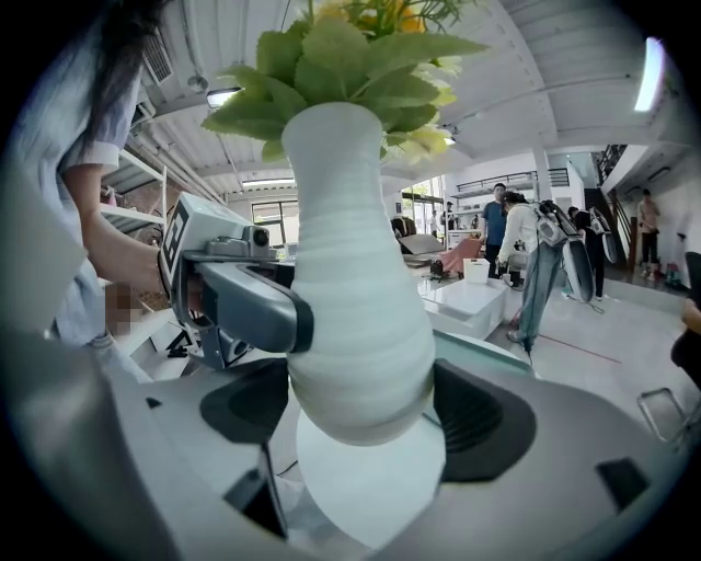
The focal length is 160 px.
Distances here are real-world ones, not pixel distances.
range the point at (418,277) to the point at (424,284) ... 49 cm
the point at (215,229) → the point at (227,184) length ... 512 cm
measured depth of the point at (215,229) ... 11 cm
straight-line distance the point at (463,294) to the point at (492,351) ... 113 cm
far object the point at (463,343) vs the point at (424,284) ... the point at (424,284)
